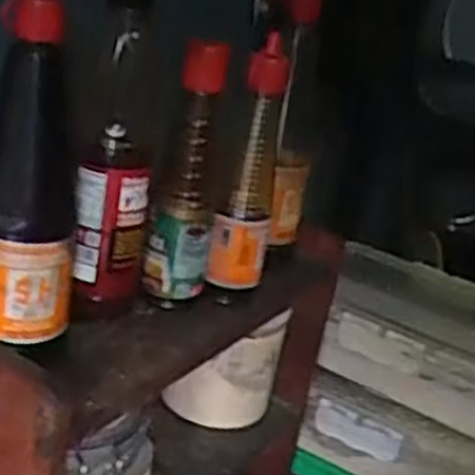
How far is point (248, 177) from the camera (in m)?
0.489
